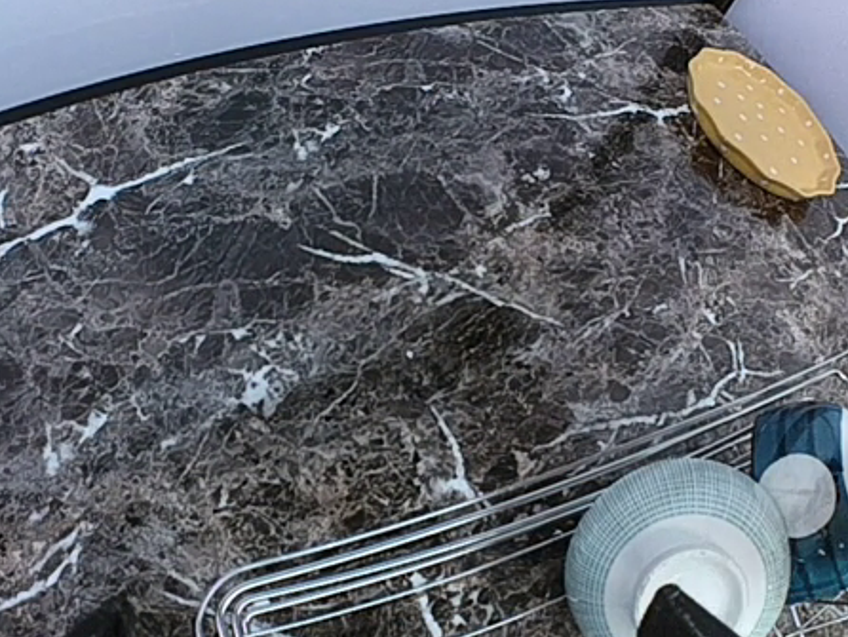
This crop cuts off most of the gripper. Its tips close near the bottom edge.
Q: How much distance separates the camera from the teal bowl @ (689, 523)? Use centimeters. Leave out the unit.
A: 23.8
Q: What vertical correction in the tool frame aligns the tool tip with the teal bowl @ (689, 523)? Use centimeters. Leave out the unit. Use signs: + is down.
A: +9.8
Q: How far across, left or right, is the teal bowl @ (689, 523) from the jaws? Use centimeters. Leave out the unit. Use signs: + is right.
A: +12.5
